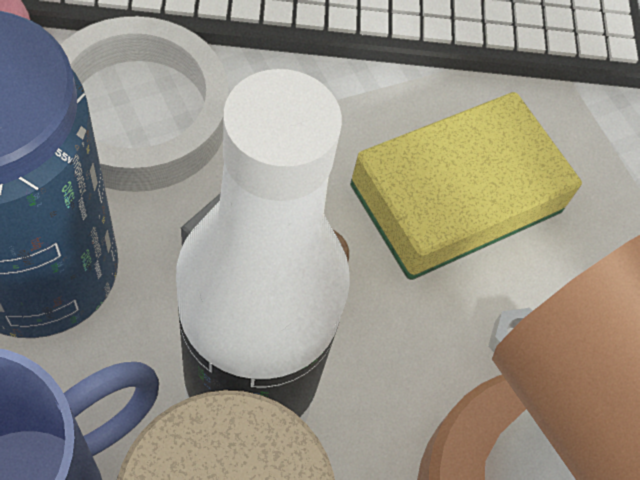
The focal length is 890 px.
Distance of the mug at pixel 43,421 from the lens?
Approximately 388 mm.

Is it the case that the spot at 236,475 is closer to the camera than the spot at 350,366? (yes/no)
yes

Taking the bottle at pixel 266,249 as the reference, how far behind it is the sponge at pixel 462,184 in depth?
204 mm more distance.

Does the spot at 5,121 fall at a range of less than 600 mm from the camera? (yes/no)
yes

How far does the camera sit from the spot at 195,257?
About 287 mm from the camera.

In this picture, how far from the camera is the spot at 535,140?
Its depth is about 480 mm.

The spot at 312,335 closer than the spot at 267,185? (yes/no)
no

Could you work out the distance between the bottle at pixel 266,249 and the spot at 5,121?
About 116 mm, straight-line.

